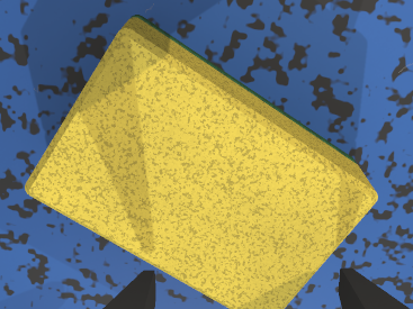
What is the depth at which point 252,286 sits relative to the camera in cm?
19.4

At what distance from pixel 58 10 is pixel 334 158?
4.05 inches

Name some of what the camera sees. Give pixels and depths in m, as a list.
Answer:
- sponge (200,176): 0.180 m

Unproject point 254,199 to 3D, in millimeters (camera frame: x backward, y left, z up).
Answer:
(-183, -15, -14)

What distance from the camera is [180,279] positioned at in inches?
7.62

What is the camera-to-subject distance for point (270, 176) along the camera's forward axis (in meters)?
0.180

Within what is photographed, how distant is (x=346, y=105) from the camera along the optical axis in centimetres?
20.7

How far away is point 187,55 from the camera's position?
0.184 m

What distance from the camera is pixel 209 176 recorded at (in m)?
0.180

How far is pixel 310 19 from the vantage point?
196 mm

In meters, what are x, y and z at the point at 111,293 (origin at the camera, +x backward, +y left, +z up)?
(-0.233, 0.038, -0.056)

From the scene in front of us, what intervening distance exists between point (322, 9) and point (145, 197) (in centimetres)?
8.5

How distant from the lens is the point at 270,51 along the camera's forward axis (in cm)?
20.0
